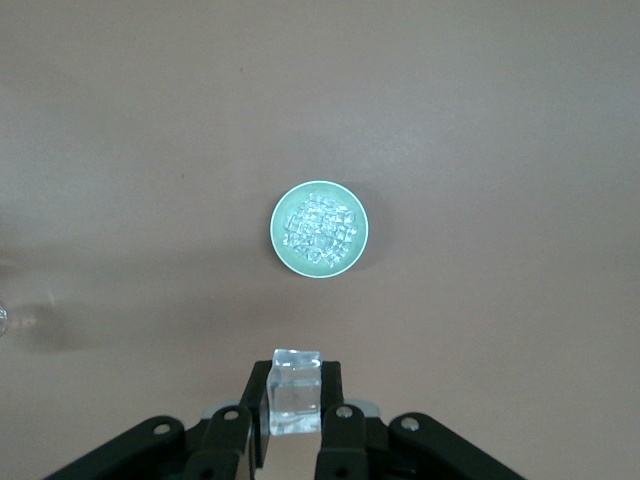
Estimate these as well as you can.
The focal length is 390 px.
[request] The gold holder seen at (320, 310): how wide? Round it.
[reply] I can't see the gold holder here.
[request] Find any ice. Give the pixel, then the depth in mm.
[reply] (320, 227), 559 millimetres
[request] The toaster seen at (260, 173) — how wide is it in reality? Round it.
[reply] No toaster in view, so I can't say.
